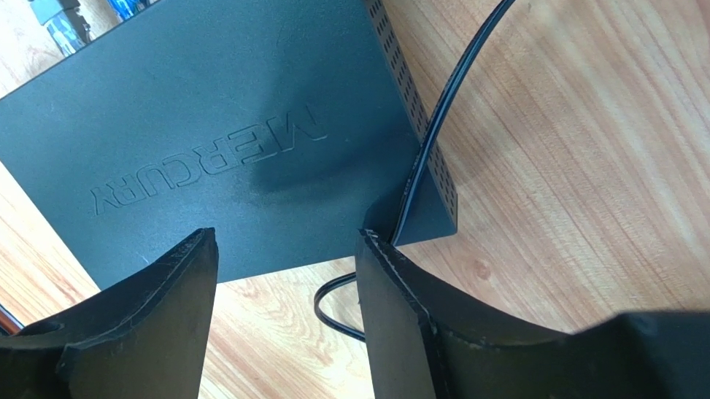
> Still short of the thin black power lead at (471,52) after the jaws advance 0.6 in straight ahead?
Yes
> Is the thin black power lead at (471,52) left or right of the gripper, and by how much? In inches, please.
right 2
